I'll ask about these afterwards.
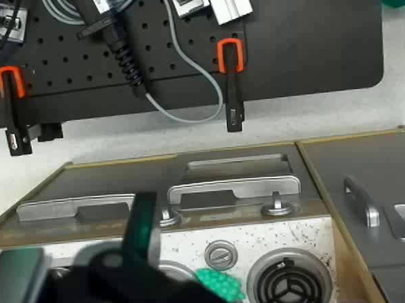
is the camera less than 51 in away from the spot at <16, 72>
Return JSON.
{"answer": true}
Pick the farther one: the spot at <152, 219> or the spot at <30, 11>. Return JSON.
{"answer": "spot at <30, 11>"}
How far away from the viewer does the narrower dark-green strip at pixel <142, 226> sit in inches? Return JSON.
{"answer_in": 5}
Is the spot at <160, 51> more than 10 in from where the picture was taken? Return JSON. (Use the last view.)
{"answer": true}
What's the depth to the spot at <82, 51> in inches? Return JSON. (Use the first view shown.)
{"answer_in": 31}
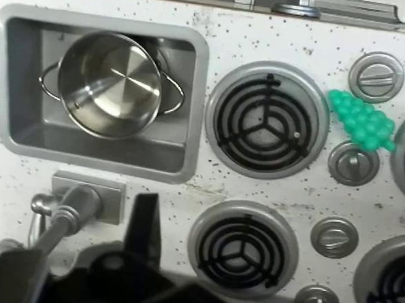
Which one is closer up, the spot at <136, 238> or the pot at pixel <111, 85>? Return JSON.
{"answer": "spot at <136, 238>"}
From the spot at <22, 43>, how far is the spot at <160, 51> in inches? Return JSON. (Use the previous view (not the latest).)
{"answer_in": 9}
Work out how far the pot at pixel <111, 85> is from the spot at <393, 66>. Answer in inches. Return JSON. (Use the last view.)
{"answer_in": 12}
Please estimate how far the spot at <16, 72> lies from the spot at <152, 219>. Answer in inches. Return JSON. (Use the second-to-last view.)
{"answer_in": 29}
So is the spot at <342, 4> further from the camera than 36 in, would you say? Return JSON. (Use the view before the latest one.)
{"answer": false}
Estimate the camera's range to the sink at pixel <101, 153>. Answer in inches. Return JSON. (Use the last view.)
{"answer_in": 24}
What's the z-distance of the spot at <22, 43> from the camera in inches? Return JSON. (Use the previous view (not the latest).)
{"answer_in": 31}
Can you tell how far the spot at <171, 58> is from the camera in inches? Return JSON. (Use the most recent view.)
{"answer_in": 22}
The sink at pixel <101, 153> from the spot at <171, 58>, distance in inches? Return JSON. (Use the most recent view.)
{"answer_in": 6}
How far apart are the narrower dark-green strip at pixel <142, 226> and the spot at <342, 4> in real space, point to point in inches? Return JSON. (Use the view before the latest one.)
{"answer_in": 26}
